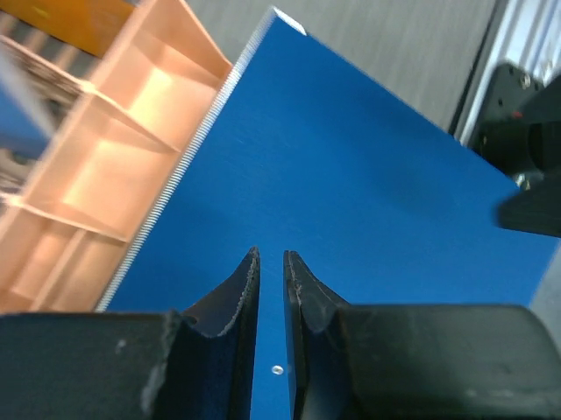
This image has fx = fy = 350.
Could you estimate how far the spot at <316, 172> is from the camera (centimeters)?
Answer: It's about 24.8 cm away.
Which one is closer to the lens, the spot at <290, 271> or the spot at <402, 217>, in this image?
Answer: The spot at <290, 271> is closest.
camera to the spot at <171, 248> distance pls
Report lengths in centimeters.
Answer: The depth is 22.3 cm.
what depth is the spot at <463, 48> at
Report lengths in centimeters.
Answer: Somewhere near 37.9 cm.
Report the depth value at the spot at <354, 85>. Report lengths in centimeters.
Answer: The camera is 25.3 cm from the spot at <354, 85>.
